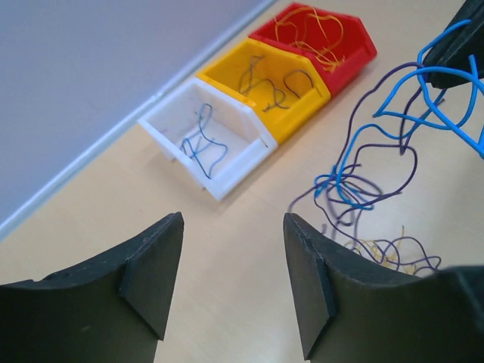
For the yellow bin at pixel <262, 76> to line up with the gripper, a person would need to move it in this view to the left.
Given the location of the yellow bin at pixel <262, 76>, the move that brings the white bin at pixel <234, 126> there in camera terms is 49 mm right, 104 mm up and 60 mm forward.
